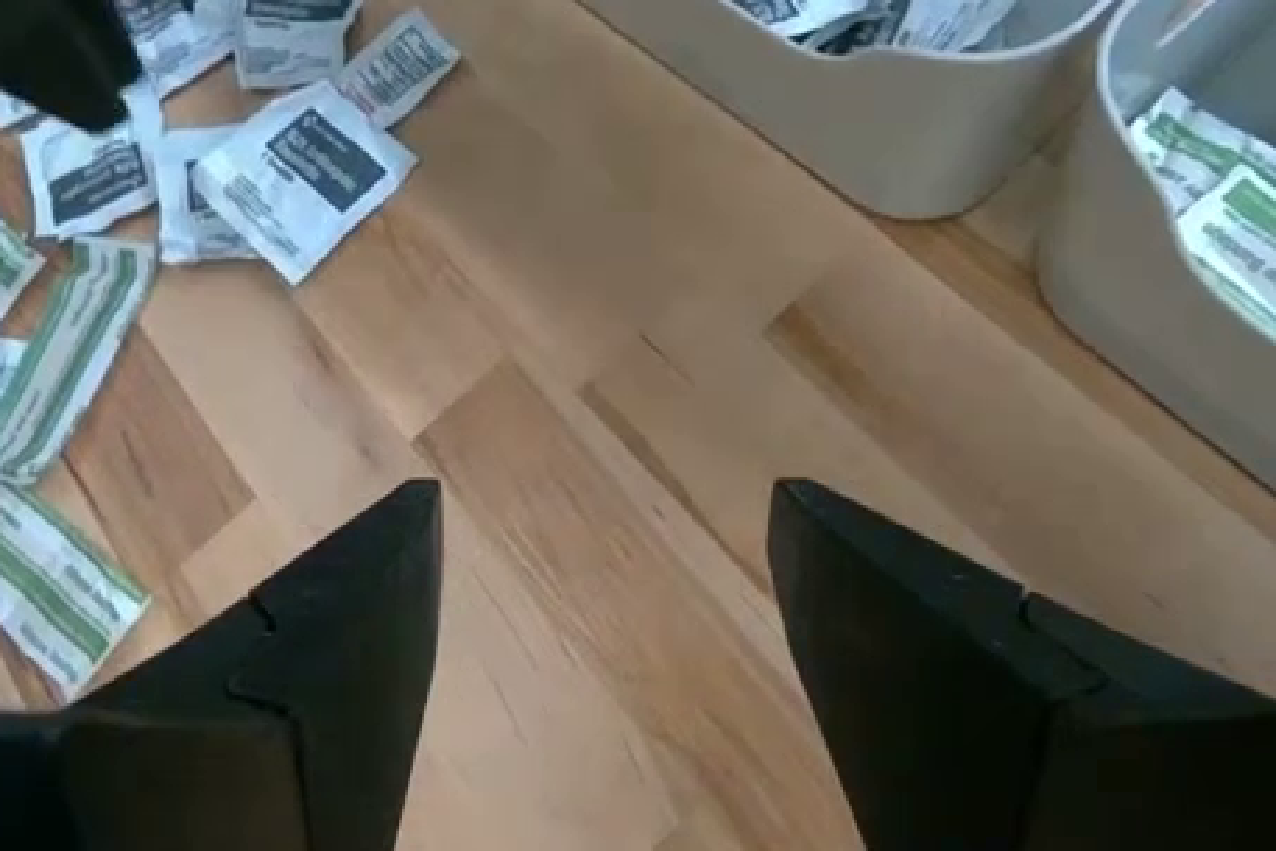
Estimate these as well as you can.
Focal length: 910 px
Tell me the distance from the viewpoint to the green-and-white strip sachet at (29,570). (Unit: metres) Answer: Looks like 0.269 metres.
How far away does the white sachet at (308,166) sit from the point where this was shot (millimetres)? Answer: It's roughly 288 millimetres from the lens.
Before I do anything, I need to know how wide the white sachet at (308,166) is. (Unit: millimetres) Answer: My estimate is 55 millimetres.
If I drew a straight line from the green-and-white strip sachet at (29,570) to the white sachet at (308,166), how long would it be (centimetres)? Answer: Just about 14.9 centimetres.
